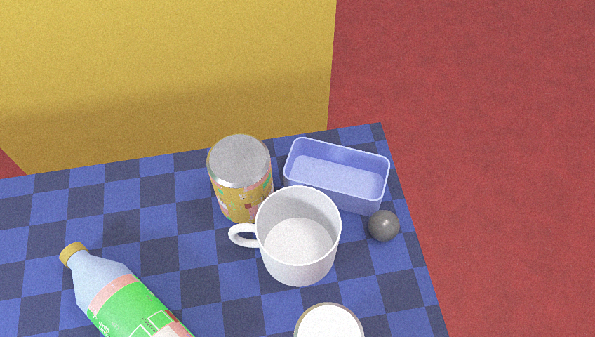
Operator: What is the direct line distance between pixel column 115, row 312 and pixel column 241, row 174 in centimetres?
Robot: 20 centimetres
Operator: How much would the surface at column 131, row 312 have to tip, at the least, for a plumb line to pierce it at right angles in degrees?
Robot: 9°
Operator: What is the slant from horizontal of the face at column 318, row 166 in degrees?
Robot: 0°
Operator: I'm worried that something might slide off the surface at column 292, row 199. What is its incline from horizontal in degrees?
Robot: 89°
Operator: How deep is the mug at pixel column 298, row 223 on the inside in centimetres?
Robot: 8 centimetres
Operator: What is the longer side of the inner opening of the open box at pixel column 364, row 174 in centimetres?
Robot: 13 centimetres
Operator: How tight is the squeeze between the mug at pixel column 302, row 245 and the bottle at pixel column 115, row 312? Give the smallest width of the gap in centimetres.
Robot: 10 centimetres
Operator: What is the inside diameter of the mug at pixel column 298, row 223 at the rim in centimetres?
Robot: 9 centimetres
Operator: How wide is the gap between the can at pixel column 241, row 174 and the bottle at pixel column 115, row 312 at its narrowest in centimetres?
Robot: 13 centimetres
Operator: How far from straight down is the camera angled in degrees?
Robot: 30°
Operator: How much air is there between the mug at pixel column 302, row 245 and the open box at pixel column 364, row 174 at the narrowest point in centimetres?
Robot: 2 centimetres
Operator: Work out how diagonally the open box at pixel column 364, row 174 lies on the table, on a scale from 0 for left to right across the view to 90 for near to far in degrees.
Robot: 17°
